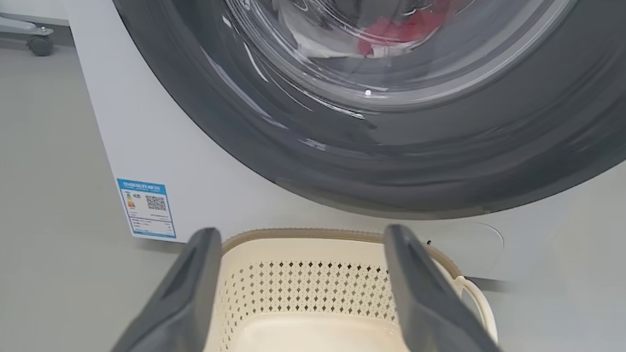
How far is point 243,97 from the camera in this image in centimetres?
39.3

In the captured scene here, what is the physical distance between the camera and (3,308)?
0.465 m

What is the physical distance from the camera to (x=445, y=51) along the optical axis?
1.296 feet

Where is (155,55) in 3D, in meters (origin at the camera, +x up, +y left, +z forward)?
(0.105, 0.137, 0.364)

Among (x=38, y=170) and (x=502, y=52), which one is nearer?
(x=502, y=52)

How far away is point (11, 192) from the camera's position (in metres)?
0.591

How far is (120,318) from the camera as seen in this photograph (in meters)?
0.491

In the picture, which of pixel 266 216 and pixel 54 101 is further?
pixel 54 101

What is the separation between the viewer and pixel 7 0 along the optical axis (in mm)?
916

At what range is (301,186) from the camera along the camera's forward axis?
1.362 feet

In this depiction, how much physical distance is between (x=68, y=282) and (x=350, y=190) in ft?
1.250

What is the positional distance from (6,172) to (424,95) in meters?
0.618

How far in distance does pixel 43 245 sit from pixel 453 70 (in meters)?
0.549

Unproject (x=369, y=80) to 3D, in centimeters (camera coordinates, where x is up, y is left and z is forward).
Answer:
(9.0, -5.3, 40.2)

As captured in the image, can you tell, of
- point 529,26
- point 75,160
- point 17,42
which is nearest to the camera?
point 529,26

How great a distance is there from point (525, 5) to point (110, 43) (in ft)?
1.202

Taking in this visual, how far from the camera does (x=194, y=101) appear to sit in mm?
386

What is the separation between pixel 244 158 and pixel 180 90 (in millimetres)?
86

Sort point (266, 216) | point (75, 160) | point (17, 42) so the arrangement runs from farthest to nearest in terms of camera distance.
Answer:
point (17, 42), point (75, 160), point (266, 216)

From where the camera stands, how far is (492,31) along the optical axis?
0.375m

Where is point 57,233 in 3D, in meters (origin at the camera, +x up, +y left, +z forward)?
(-0.080, 0.354, 0.561)

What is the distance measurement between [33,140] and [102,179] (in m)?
0.157
